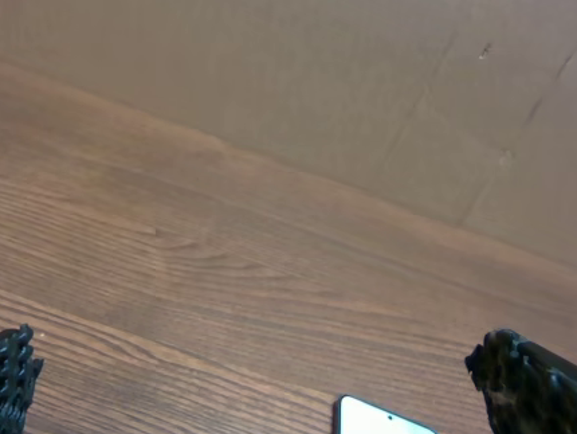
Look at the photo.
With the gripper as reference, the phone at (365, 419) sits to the right.
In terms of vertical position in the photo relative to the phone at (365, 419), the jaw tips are further up.
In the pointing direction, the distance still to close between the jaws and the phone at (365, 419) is 0.131 m.
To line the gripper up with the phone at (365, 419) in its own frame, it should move 0.085 m to the right and 0.194 m down.
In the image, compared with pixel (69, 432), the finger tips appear higher.
